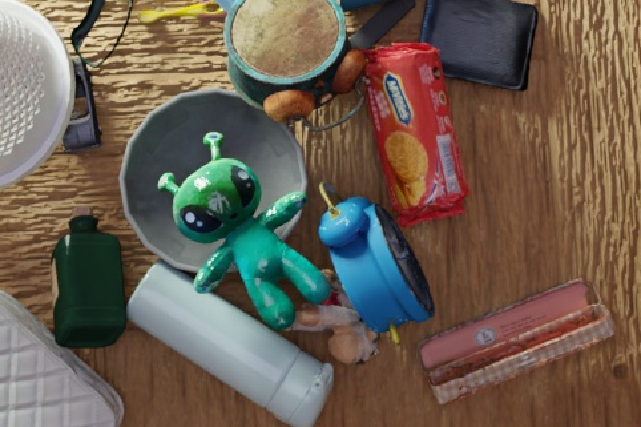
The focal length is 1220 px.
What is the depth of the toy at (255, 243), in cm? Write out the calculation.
Opposite edges: (211, 131), (283, 330)
Real size: about 19.4 cm
Size in pixels = sqrt((283 - 211)^2 + (330 - 131)^2) = 212 px
Distance = focal length * real size / size in pixels = 1220 * 19.4 / 212 = 111.6 cm
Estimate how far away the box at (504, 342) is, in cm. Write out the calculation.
Opposite edges: (425, 376), (605, 305)
Real size: about 18.2 cm
Size in pixels = sqrt((605 - 425)^2 + (376 - 305)^2) = 193 px
Distance = focal length * real size / size in pixels = 1220 * 18.2 / 193 = 115.0 cm
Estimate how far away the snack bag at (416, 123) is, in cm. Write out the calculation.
Opposite edges: (395, 43), (433, 220)
Real size: about 17.2 cm
Size in pixels = sqrt((433 - 395)^2 + (220 - 43)^2) = 181 px
Distance = focal length * real size / size in pixels = 1220 * 17.2 / 181 = 115.9 cm
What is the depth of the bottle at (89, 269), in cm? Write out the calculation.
Opposite edges: (88, 207), (89, 347)
Real size: about 13.3 cm
Size in pixels = sqrt((89 - 88)^2 + (347 - 207)^2) = 140 px
Distance = focal length * real size / size in pixels = 1220 * 13.3 / 140 = 115.9 cm
